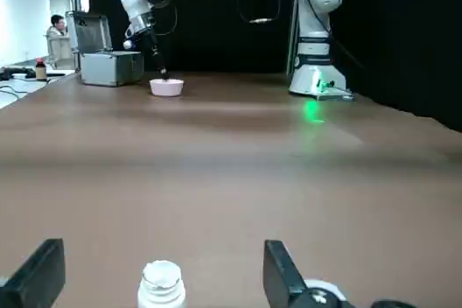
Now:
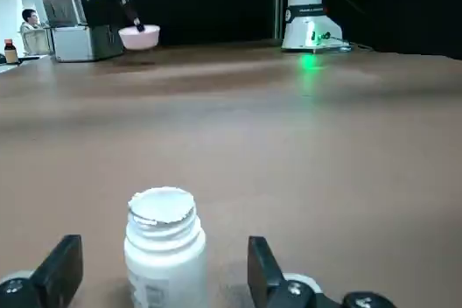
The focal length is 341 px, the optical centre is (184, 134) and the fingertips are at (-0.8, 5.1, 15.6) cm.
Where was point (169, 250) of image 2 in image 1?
[162, 302]
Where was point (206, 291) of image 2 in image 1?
out of view
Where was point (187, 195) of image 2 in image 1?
[176, 268]
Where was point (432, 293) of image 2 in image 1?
out of view
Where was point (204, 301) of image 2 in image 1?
out of view
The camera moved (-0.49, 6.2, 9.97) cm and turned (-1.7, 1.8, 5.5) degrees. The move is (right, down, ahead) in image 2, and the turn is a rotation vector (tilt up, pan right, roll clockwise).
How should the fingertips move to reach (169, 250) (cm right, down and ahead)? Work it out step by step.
In image 1: (162, 302)
Lens distortion: small
Corrected for the turn = (162, 302) rotated by (1.7, -1.8, -5.5) degrees = (167, 292)
Shift in y = 292 - 250 = 42 px
Pixels from centre = 292 - 134 = 158 px
Depth = (focal length × move down - pixels from centre × move ahead) / shift = (341 × 6.2 - 158 × 9.97) / 42 = (2114.2 - 1575.26) / 42 = 538.94 / 42 = 12.8 cm
Right of the camera = (x - centre x) × depth / focal length = (169 - 184) × 12.8 / 341 = -0.6 cm
Down from the camera = (y - centre y) × depth / focal length = (250 - 134) × 12.8 / 341 = 4.4 cm
From the fingertips = (right, down, depth) - fingertips = (-0.6, 4.4, 12.8) - (-0.8, 5.1, 15.6) = (0.2, -0.7, -2.8) cm
Between the fingers? maybe
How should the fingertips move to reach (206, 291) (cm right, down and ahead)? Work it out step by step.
In image 1: out of view, so can't triangulate
Depth by eye ≈ 14.1 cm
Right of the camera = (x - centre x) × depth / focal length = (206 - 184) × 14.1 / 341 = 0.9 cm
Down from the camera = (y - centre y) × depth / focal length = (291 - 134) × 14.1 / 341 = 6.5 cm
From the fingertips = (right, down, depth) - fingertips = (0.9, 6.5, 14.1) - (-0.8, 5.1, 15.6) = (1.7, 1.4, -1.5) cm
Between the fingers? maybe
